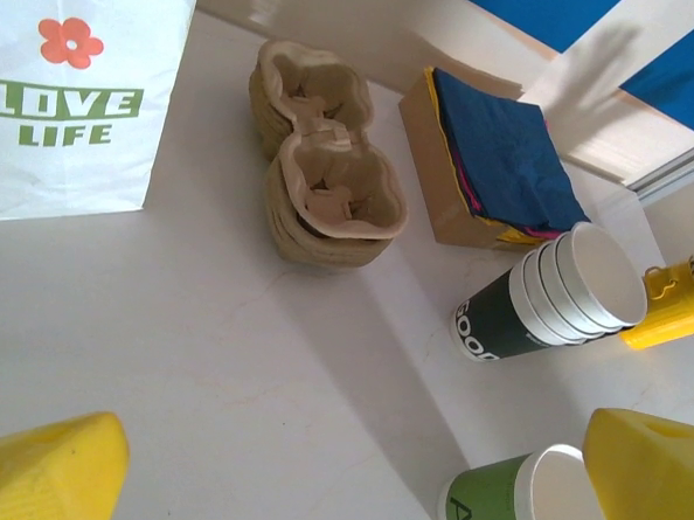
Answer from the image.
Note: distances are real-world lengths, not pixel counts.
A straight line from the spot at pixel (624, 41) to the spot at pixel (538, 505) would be 0.585 m long.
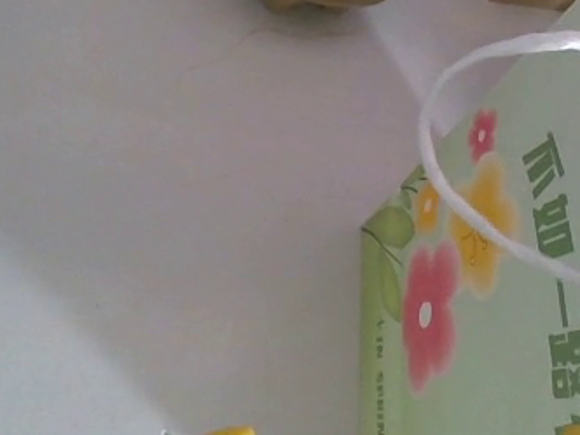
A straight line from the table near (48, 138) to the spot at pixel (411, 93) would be 0.226 m long.
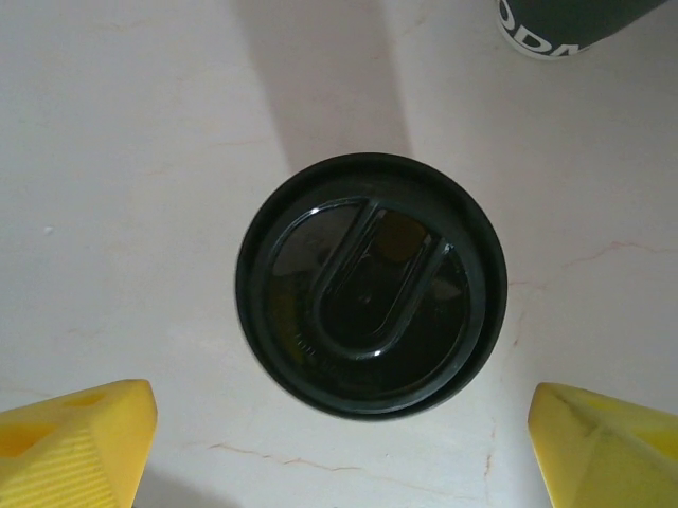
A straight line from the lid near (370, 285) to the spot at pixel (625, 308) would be 0.183 m long.
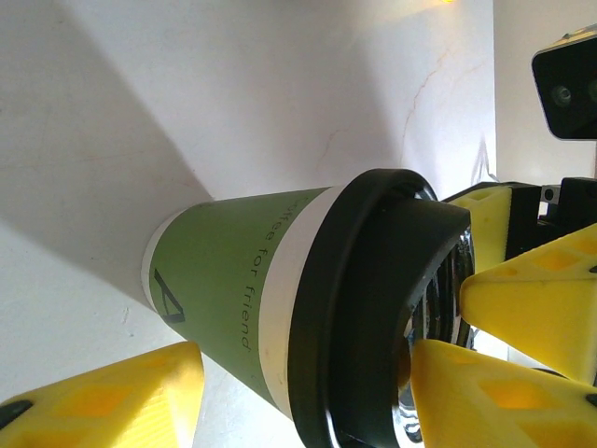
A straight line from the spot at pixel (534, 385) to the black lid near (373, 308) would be 0.033 m long.
